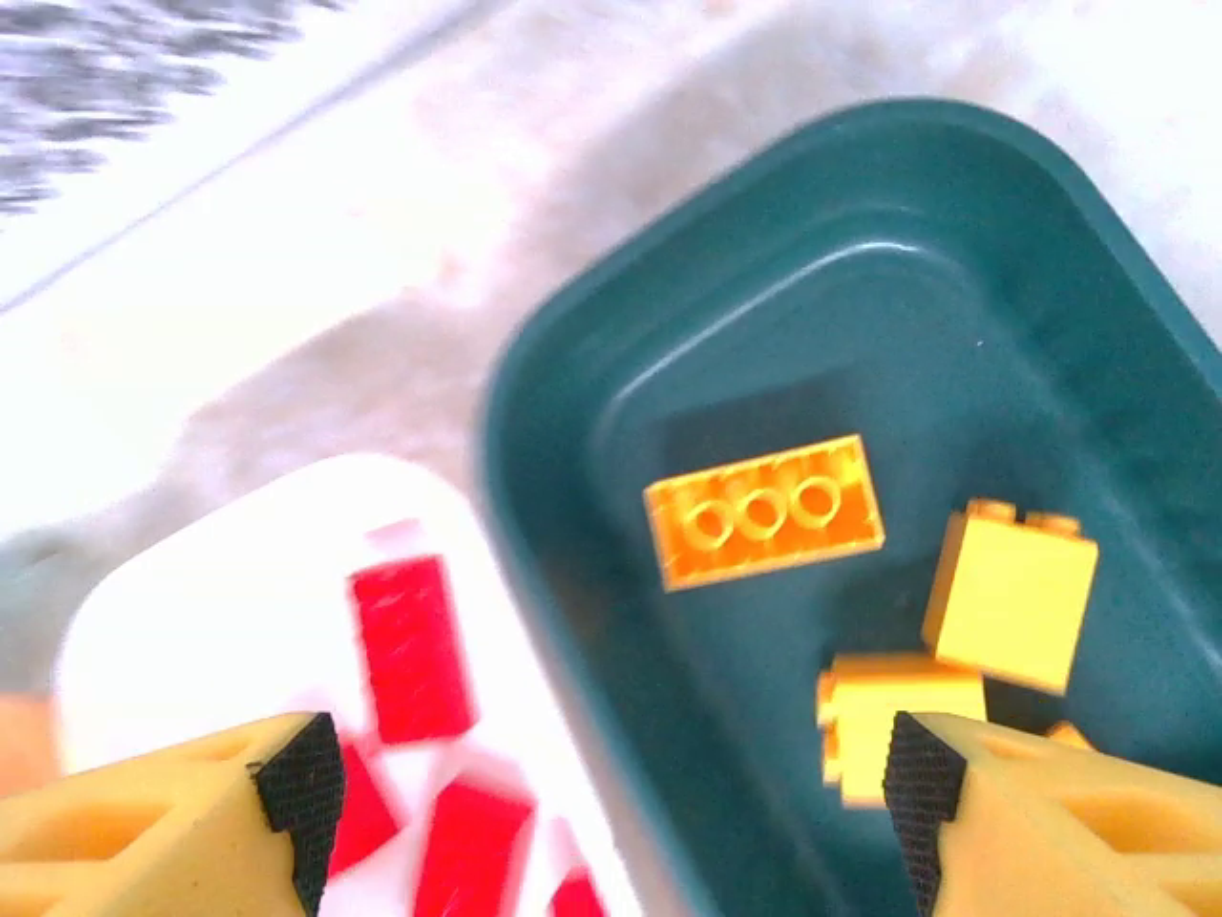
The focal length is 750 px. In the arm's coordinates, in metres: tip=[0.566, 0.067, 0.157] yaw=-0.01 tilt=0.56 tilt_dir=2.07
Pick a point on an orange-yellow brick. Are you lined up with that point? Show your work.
Orange-yellow brick: pixel (1012, 581)
Where the gripper would land: (754, 589)
Error right in the image ≈ 0.071 m
Error up in the image ≈ 0.008 m
Image right, in the arm's axes = (cos(yaw), sin(yaw)) = (cos(-0.01), sin(-0.01)) = (1.000, -0.010)
Image up, in the arm's axes = (-sin(yaw), cos(yaw)) = (0.010, 1.000)
Move = error right × image right + error up × image up = 0.071 × (1.000, -0.010) + 0.008 × (0.010, 1.000) = (0.071, 0.007) m
Target = tip + move = (0.566, 0.067) + (0.071, 0.007) = (0.637, 0.074) m
Distance to move = √(0.071² + 0.007²) = 0.071 m
Lined up (within 0.02 m)? 0.071 ≥ 0.02, so no
